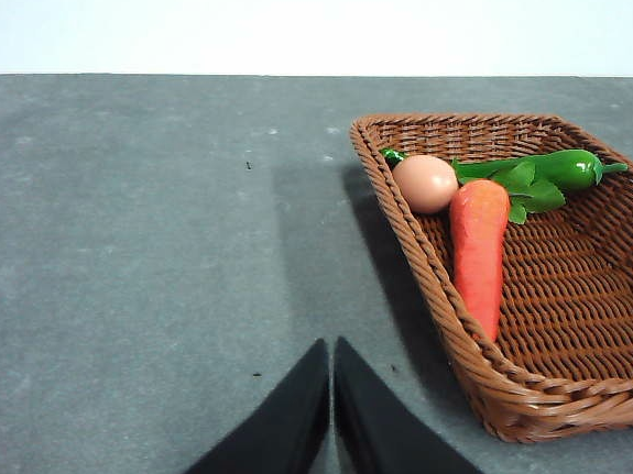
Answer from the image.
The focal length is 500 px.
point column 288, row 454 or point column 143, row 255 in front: Point column 288, row 454
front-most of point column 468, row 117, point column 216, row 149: Point column 468, row 117
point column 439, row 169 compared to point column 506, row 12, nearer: Point column 439, row 169
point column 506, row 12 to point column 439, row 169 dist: 470 millimetres
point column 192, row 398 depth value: 249 millimetres
